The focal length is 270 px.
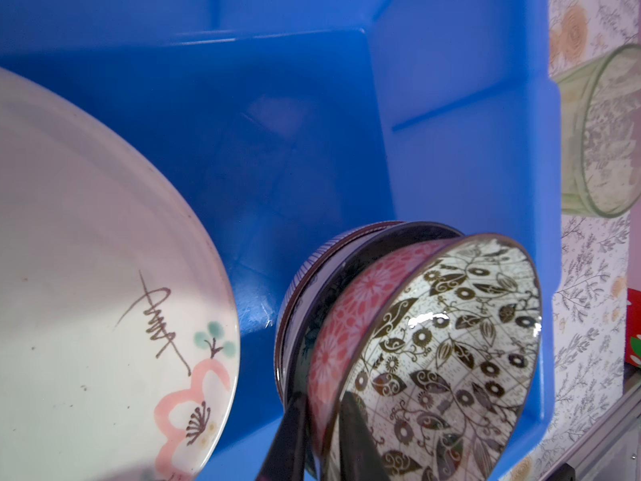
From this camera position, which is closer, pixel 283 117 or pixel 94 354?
pixel 94 354

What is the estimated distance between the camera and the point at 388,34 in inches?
6.21

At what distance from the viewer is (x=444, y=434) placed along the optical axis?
0.136 m

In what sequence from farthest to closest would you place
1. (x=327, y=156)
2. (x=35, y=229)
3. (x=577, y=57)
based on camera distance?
(x=577, y=57) → (x=327, y=156) → (x=35, y=229)

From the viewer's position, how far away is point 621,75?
0.452 feet

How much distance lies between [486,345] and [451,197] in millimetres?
76

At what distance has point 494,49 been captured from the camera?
0.111 meters

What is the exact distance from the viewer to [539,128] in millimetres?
109

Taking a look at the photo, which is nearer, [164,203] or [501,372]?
[164,203]

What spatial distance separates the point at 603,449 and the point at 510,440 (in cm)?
46.6

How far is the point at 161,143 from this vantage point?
0.141m

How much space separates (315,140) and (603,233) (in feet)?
1.263

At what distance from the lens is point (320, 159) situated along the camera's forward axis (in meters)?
0.173

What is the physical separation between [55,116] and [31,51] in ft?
0.169

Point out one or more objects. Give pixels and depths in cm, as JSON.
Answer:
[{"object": "purple-striped bowl", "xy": [314, 266], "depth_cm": 11.5}, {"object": "top bowl", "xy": [442, 354], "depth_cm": 14.7}, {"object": "cream plate", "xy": [55, 250], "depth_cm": 10.8}]

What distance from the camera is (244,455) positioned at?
16.3 centimetres

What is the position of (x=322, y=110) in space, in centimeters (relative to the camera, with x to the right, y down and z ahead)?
(0.1, -7.5, 17.0)

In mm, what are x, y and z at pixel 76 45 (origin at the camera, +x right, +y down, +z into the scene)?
(-104, -78, 121)
